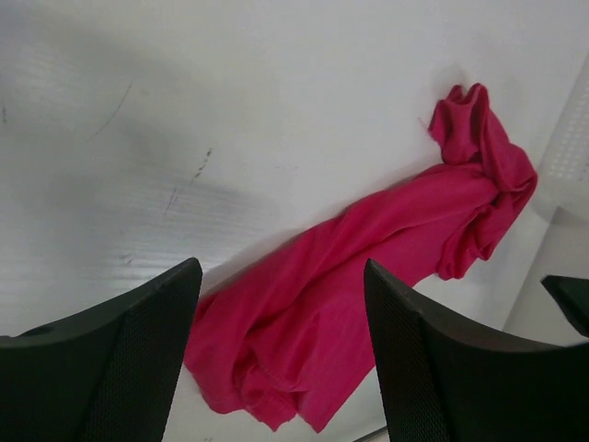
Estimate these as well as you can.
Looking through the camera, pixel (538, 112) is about 50.3 centimeters away.
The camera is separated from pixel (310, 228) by 27.6 centimeters.
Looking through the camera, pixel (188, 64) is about 18.4 centimeters away.
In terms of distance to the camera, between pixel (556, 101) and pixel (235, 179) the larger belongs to pixel (556, 101).
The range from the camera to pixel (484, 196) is 37.5 centimeters.
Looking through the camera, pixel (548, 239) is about 75.2 centimeters away.
